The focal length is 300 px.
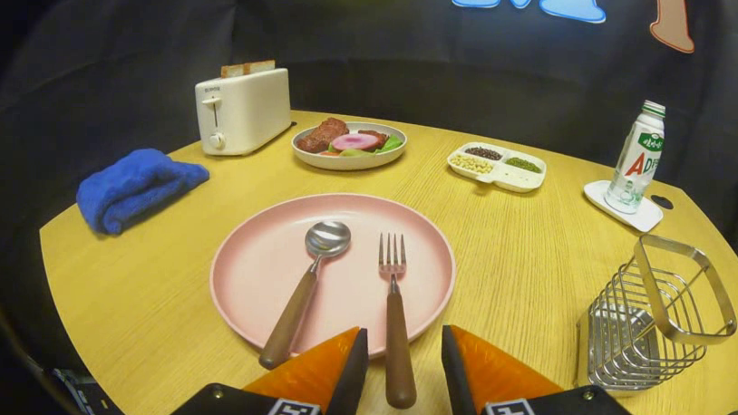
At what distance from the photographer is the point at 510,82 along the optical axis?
1.917 feet

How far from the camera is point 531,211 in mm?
374

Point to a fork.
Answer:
[395,319]

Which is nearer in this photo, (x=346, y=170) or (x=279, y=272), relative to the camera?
(x=279, y=272)

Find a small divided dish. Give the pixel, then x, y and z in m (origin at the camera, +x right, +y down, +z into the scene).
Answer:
(497,165), at (0.220, -0.086, 0.477)

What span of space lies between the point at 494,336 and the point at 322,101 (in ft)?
2.85

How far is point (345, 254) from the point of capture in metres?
0.29

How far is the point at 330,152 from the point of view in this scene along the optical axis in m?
0.53

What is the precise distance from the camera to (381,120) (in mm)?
791

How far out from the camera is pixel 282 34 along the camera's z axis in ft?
2.58

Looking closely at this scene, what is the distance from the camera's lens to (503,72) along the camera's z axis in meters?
0.58

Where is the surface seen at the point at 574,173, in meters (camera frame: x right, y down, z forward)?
(0.415, -0.084, 0.499)

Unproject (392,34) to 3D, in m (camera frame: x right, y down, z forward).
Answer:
(0.041, -0.515, 0.649)

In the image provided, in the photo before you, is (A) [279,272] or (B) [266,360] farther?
(A) [279,272]

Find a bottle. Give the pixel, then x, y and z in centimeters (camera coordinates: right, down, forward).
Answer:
[636,159], at (39.2, -8.8, 30.2)

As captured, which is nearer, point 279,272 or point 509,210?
point 279,272

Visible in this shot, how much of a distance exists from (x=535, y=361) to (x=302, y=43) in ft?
3.29

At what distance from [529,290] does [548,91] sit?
22.50 inches

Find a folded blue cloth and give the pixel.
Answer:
(134, 188)

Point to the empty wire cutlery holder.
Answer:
(655, 319)

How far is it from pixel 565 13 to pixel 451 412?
81.1cm

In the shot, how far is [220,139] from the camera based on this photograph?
51.0 cm

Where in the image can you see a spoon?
(303, 294)
